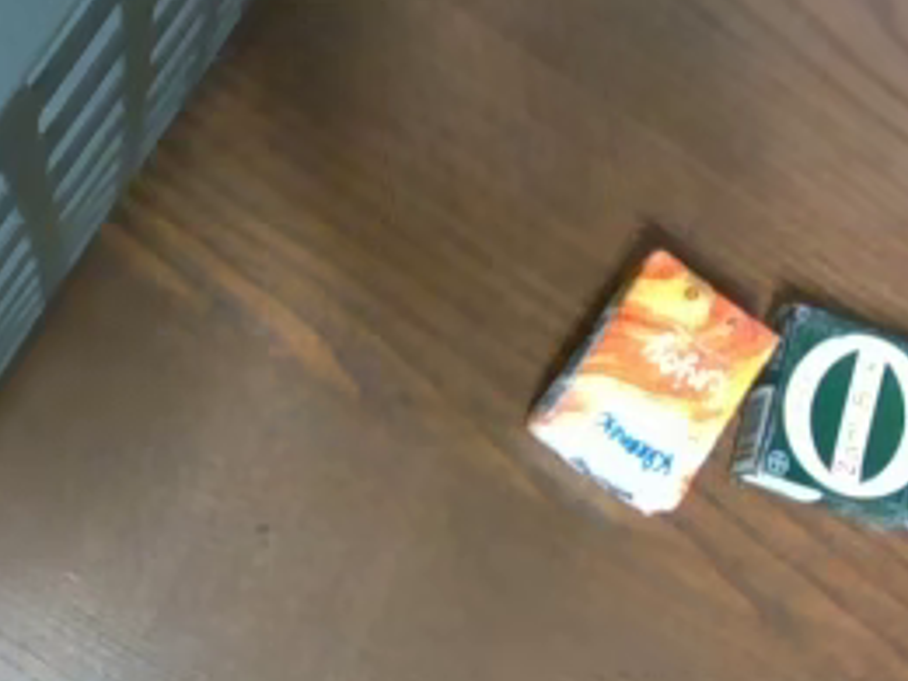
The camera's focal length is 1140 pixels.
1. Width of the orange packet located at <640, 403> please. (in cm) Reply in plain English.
In reality, the orange packet located at <640, 403> is 5.3 cm wide.
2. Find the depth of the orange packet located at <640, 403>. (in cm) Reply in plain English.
The z-distance from the camera to the orange packet located at <640, 403> is 36.9 cm.
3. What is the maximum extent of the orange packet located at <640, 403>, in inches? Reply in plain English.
The longest side of the orange packet located at <640, 403> is approximately 2.9 in.
